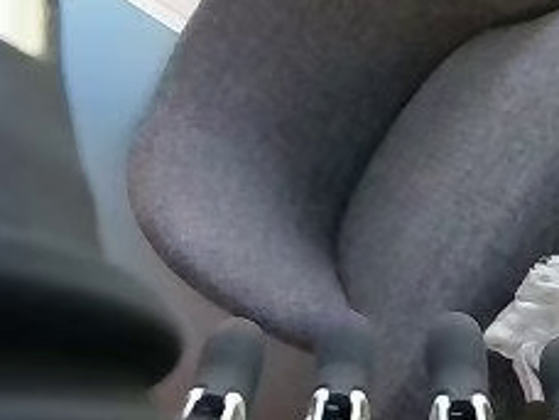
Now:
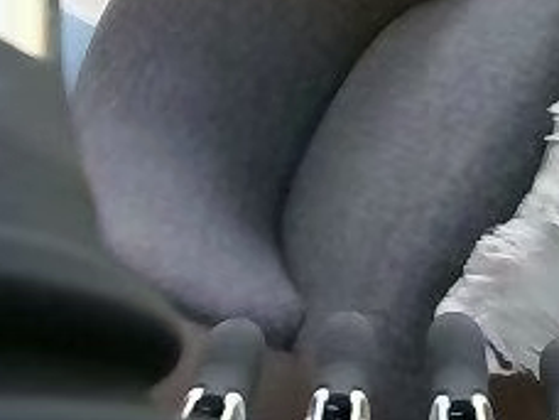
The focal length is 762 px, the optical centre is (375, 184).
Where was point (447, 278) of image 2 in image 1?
[497, 303]
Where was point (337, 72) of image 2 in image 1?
[403, 90]
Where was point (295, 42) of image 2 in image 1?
[365, 60]
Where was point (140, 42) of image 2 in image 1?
[220, 52]
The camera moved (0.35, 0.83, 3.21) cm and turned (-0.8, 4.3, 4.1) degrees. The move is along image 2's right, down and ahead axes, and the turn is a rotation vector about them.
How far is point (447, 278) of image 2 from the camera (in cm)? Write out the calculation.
In image 1: (497, 303)
Lens distortion: small
Corrected for the turn = (497, 303) rotated by (0.8, -4.3, -4.1) degrees = (446, 284)
Disparity in y = 284 - 278 = 6 px, too small to triangulate
Estimated depth ≈ 76.5 cm
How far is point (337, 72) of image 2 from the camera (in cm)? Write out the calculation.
In image 1: (403, 90)
Lens distortion: small
Corrected for the turn = (403, 90) rotated by (0.8, -4.3, -4.1) degrees = (339, 79)
Disparity in y = 79 - 72 = 7 px, too small to triangulate
Estimated depth ≈ 126.2 cm
